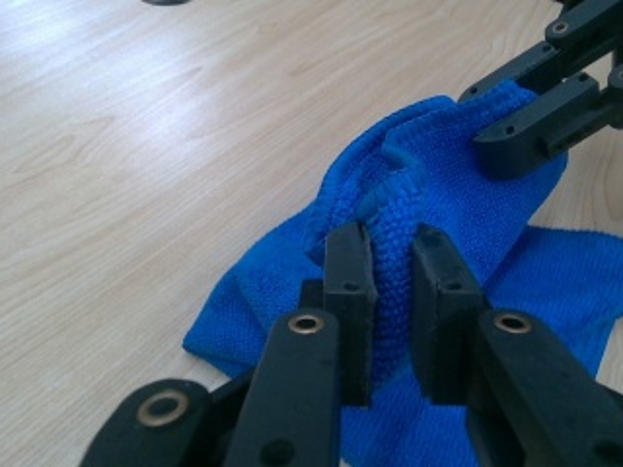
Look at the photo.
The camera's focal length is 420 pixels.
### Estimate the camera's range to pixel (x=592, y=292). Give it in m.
0.179 m.

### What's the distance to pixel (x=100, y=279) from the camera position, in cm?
19.5 cm.

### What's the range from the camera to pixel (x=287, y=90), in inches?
11.3 in.

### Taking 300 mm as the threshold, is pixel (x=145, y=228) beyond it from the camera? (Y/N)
N.

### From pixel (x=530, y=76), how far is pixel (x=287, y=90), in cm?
17.3 cm.

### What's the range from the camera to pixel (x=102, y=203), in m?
0.221 m.

